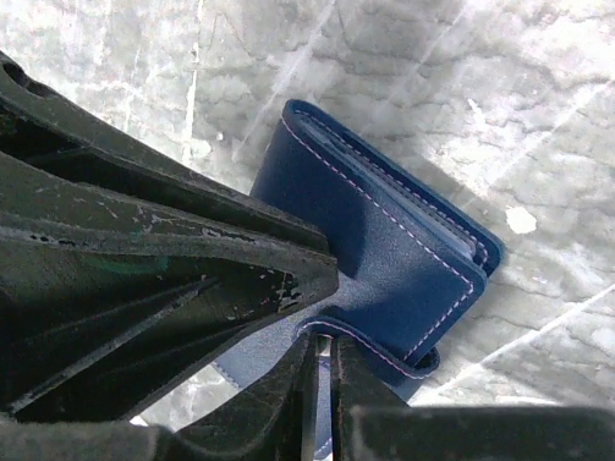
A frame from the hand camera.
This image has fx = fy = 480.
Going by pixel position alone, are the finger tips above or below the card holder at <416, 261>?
below
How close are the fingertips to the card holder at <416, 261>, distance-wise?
roughly 38 mm
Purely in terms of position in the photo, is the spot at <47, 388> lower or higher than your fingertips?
lower
